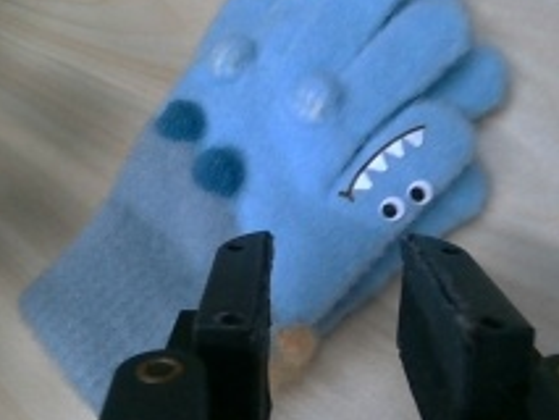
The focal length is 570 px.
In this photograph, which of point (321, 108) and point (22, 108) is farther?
point (22, 108)

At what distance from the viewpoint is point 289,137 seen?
0.146 m

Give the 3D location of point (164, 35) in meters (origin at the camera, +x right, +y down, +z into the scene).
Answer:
(-0.040, -0.060, 0.199)

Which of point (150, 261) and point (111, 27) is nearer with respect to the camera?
point (150, 261)

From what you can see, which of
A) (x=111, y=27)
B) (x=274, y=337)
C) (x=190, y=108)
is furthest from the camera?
(x=111, y=27)

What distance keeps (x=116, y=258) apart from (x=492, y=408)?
10.6 cm

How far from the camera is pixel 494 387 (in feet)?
0.228

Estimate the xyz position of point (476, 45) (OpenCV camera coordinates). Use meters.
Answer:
(0.049, -0.041, 0.145)

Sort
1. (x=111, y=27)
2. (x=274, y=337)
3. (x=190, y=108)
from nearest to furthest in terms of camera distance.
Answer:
(x=274, y=337)
(x=190, y=108)
(x=111, y=27)

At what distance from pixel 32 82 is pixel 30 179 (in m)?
0.042

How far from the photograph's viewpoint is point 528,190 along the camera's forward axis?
13.3cm

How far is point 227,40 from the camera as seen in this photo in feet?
0.526

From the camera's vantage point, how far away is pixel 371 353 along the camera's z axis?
137 mm

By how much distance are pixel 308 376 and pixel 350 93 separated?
0.072 m

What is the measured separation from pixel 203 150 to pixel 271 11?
4.7 centimetres

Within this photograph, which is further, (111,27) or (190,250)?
(111,27)

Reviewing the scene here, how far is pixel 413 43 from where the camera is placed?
0.466ft

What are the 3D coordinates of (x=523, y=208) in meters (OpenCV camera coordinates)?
(0.057, 0.000, 0.132)

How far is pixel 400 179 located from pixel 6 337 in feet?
0.460

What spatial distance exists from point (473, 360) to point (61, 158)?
0.562ft

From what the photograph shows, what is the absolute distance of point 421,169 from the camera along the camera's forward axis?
13.4cm

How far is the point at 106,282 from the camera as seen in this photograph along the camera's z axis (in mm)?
148

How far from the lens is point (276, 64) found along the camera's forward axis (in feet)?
0.502
